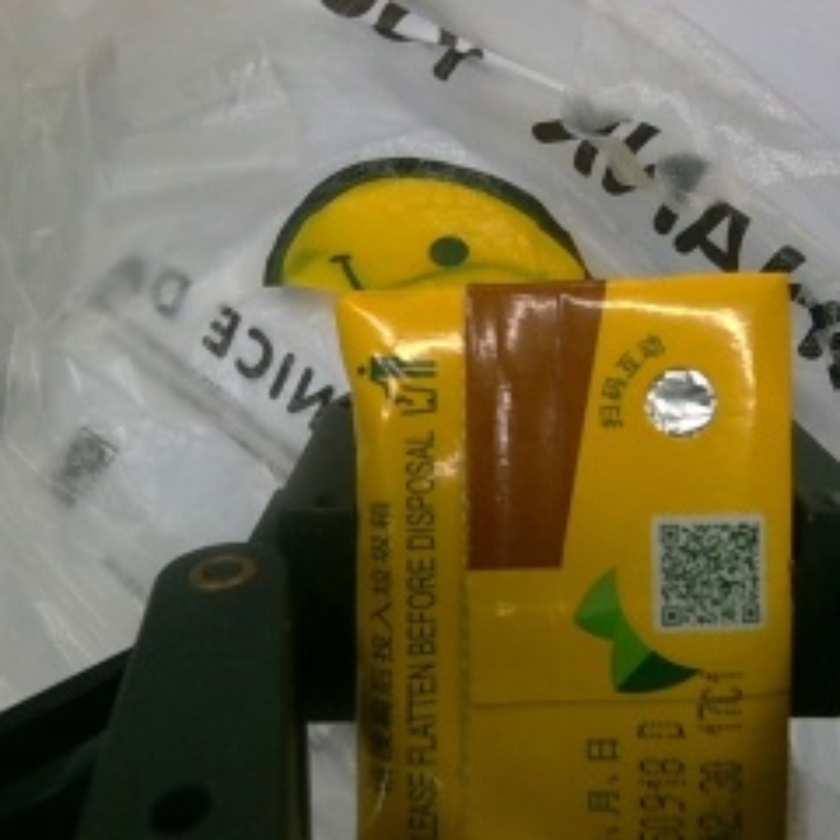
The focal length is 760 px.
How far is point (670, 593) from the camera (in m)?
0.073
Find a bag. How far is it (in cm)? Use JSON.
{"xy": [64, 211], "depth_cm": 22.9}
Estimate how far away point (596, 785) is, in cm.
7.3
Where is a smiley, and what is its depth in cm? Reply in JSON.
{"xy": [407, 218], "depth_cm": 23.5}
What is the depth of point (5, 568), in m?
0.217
